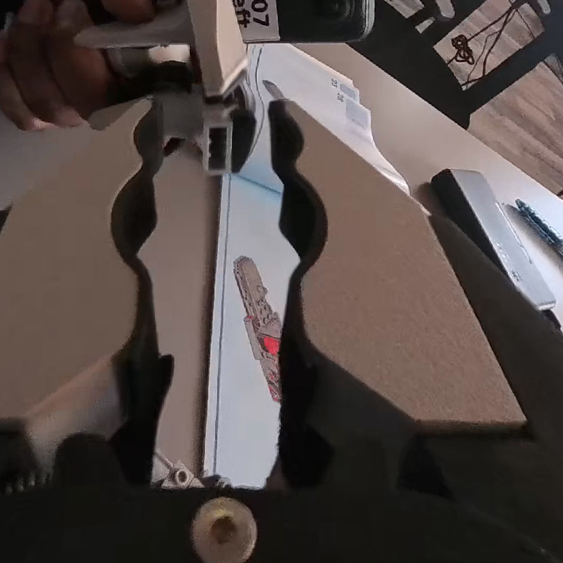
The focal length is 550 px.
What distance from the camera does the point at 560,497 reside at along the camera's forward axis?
6.8 cm

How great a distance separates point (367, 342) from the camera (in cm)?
7.9

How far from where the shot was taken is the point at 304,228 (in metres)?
0.105

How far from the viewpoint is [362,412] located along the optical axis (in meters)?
0.074

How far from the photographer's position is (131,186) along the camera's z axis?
0.097m

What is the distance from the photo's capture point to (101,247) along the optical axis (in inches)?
3.37
